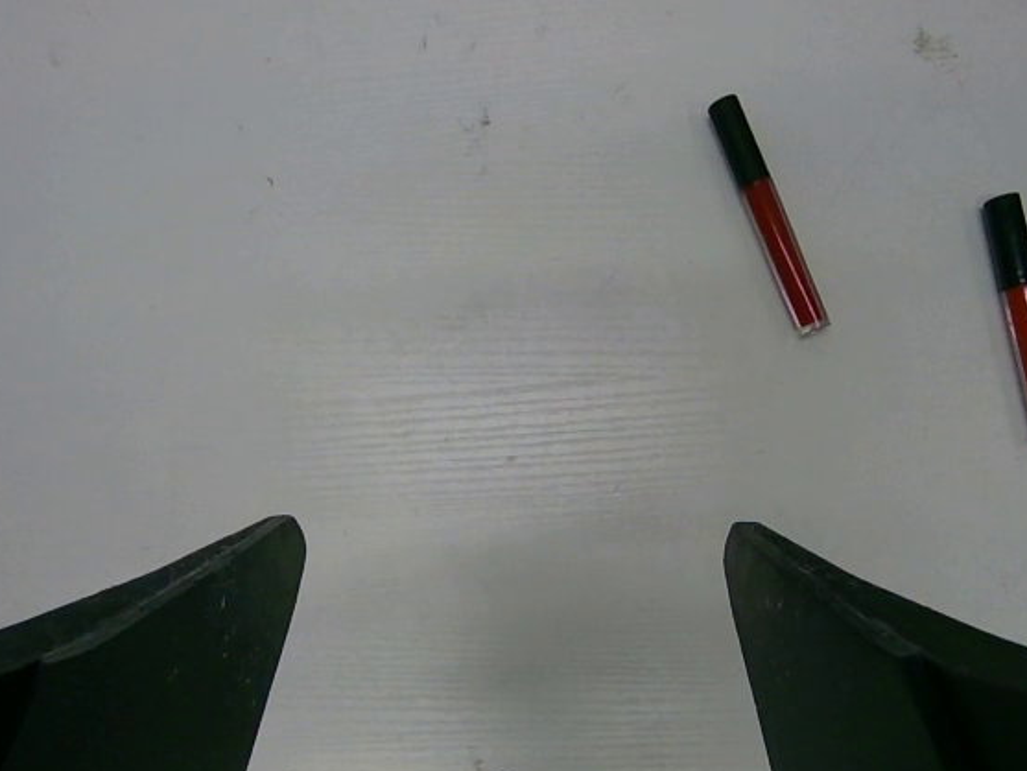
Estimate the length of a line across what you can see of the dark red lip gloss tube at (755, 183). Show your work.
Physical span ≈ 10.2 cm
Edges: (721, 98), (815, 331)
Apparent span = √((815 − 721)² + (331 − 98)²) = 251 px
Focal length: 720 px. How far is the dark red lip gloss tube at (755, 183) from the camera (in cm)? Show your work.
Depth = focal length × physical span ÷ apparent span = 720 × 10.2 ÷ 251 = 29.3 cm
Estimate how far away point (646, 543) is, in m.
0.292
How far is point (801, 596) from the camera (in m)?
0.108
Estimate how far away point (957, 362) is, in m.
0.293
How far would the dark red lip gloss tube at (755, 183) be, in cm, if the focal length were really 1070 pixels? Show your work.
Depth = focal length × physical span ÷ apparent span = 1070 × 10.2 ÷ 251 = 43.5 cm
